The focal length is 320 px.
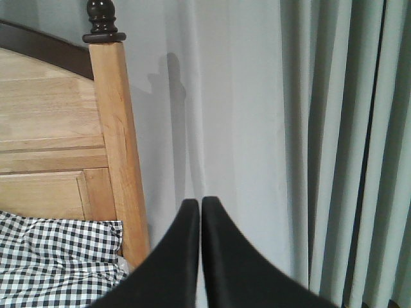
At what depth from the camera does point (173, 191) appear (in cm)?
92.6

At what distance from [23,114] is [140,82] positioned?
29.1 cm

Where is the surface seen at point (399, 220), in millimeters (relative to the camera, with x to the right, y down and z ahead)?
(632, 254, 1018)

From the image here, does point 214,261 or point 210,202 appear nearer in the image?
point 214,261

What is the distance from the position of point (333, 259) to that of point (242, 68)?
2.428ft

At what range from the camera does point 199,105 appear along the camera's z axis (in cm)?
79.7

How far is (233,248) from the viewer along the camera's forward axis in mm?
83

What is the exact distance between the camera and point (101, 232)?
806 millimetres

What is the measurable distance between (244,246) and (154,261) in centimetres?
2.4

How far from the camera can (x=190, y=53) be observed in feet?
2.609

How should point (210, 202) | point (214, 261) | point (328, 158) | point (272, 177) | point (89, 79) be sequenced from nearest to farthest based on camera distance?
point (214, 261) → point (210, 202) → point (89, 79) → point (272, 177) → point (328, 158)

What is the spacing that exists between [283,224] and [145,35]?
2.073 feet

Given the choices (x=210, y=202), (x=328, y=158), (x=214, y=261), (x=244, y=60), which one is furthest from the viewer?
(x=328, y=158)

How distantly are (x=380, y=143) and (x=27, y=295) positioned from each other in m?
0.964

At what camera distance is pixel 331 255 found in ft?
3.583

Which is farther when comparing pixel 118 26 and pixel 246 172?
pixel 246 172

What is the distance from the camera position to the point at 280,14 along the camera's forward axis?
78.0 centimetres

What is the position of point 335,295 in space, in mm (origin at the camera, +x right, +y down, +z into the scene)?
(471, 538, 1119)

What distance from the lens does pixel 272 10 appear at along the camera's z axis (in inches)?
30.60

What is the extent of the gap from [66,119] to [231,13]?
0.469 meters

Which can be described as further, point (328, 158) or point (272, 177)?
point (328, 158)

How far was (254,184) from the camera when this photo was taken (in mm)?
886

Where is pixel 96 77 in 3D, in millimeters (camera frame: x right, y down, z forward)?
(-226, -137, 708)
